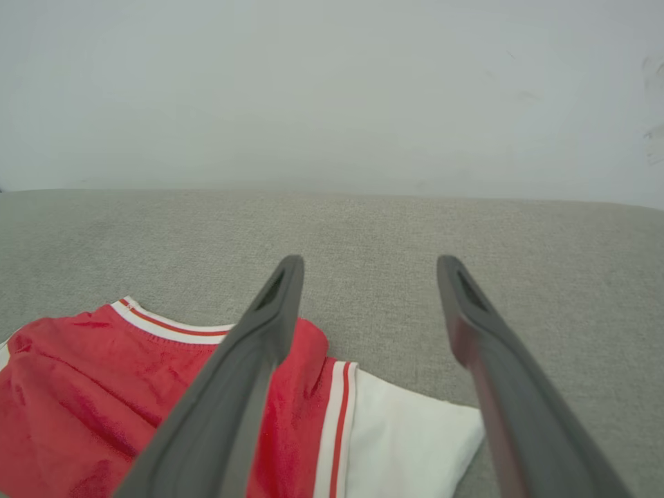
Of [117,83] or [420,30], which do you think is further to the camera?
[117,83]

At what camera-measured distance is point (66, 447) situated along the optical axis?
191 millimetres

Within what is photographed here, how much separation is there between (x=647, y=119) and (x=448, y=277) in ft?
1.859

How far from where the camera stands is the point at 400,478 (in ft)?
0.582

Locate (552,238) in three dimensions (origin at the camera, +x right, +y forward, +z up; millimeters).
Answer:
(217, 310, 10)

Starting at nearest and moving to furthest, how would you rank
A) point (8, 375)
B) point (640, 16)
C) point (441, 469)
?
point (441, 469) < point (8, 375) < point (640, 16)

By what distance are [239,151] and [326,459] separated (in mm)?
553

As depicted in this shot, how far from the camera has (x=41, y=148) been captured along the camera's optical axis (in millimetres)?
743

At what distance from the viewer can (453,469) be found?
172 millimetres

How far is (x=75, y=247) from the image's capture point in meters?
0.389

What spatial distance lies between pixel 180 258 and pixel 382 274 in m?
0.201

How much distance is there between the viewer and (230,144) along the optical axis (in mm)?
621

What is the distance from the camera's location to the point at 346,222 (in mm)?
369

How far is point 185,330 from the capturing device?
10.72 inches

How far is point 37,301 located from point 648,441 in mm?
483

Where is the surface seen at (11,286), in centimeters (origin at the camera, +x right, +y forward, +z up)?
(-31.6, 34.8, -3.7)

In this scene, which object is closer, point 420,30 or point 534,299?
point 534,299

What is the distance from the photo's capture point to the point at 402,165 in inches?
22.29

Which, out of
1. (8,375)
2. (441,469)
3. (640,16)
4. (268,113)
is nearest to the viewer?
(441,469)

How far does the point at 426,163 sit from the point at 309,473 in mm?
487

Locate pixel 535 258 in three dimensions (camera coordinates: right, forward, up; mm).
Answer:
(186, 290, -9)

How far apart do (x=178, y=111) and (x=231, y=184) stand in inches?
6.02

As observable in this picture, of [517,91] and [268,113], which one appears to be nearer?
[517,91]
